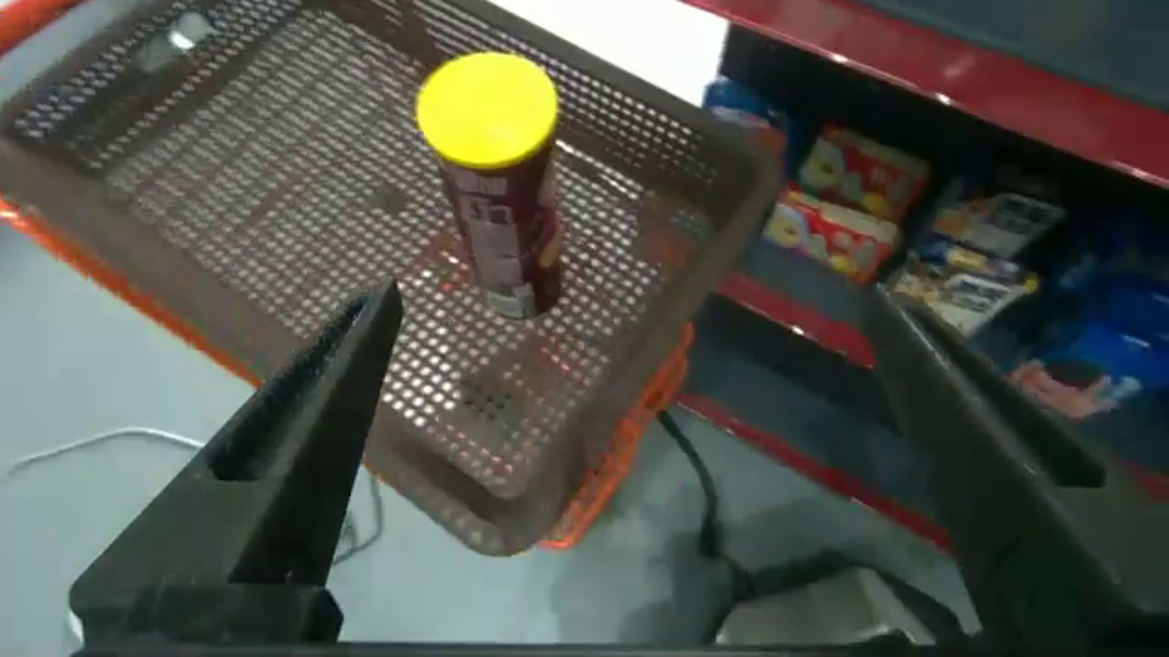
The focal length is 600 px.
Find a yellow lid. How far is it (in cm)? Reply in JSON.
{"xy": [488, 92], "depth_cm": 32.9}
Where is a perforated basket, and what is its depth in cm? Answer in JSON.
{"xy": [221, 170], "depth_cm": 53.3}
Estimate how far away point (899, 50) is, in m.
0.463
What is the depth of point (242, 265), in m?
0.514
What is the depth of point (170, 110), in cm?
53.6
